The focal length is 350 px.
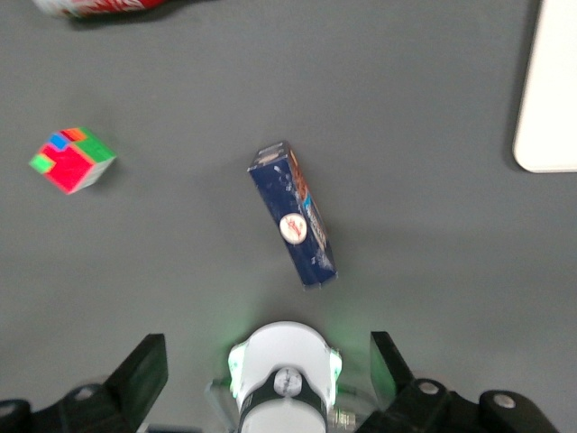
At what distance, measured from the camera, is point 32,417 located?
0.103 m

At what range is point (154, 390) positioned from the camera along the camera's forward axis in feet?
0.453

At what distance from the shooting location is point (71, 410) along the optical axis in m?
0.097

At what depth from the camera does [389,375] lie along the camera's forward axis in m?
0.115

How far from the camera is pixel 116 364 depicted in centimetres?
51.6

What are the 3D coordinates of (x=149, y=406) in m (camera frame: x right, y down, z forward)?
(-0.055, 0.071, 0.134)

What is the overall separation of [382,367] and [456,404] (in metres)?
0.027

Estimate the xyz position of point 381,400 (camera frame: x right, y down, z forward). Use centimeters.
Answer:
(3.3, 6.5, 12.6)

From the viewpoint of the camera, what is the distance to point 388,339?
13.6 cm

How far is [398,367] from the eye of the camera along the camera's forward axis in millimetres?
116

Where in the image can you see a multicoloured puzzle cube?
(72, 161)

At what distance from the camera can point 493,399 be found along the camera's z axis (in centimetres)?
9.4

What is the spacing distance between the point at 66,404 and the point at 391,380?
99 mm
